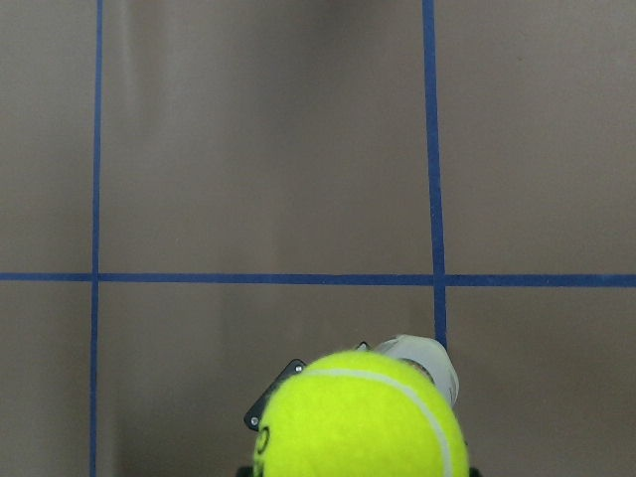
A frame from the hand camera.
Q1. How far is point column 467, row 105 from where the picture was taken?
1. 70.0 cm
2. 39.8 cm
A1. 2.

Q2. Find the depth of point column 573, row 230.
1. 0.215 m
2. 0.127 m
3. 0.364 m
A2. 3.

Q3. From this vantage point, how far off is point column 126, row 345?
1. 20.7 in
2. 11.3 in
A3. 1.

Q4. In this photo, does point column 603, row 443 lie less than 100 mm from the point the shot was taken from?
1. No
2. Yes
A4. 1.

